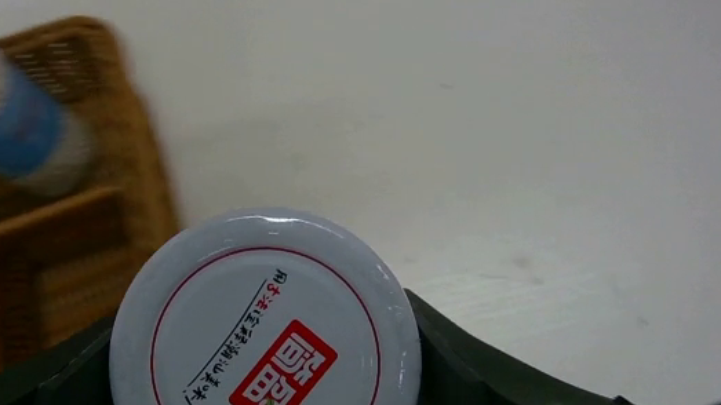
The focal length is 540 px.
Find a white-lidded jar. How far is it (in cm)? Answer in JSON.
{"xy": [265, 345], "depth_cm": 9.7}
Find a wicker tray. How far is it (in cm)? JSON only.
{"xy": [47, 269], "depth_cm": 33.5}
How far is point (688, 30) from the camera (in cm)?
33.6
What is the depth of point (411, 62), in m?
0.36
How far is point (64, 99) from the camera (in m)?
0.37
